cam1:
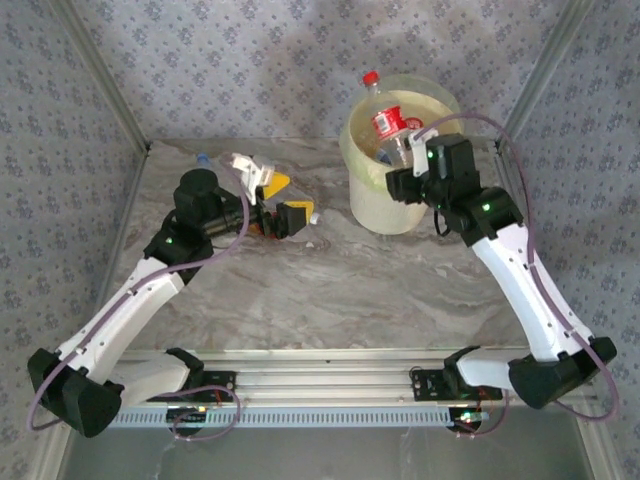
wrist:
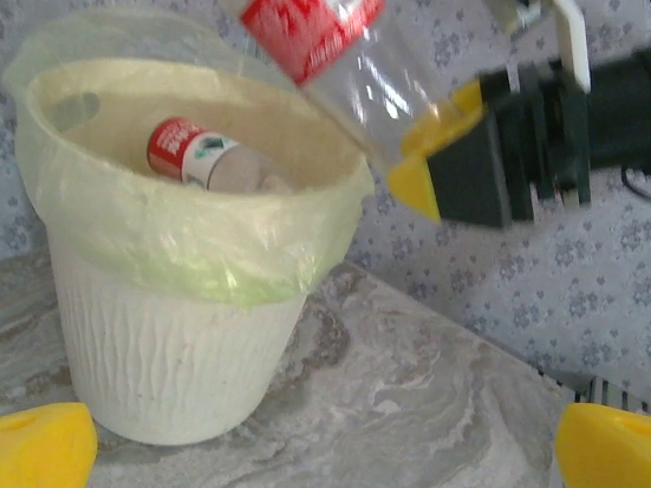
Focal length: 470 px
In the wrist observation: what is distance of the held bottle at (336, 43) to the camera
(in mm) Somewhere near 227 mm.
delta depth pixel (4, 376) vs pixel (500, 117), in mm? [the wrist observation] Depth difference is 239 mm.
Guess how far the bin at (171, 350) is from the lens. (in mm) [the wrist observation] It's 350 mm away.
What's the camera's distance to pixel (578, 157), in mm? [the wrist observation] 213 mm, roughly.
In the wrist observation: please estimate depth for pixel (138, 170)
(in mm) About 469 mm.
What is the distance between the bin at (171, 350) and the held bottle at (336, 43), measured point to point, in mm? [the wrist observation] approx 250 mm
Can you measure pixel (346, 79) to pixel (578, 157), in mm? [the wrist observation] Around 118 mm, point to point.
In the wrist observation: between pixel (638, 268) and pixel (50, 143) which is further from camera Pixel (638, 268) is further away.
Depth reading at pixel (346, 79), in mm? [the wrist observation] Depth: 243 mm.
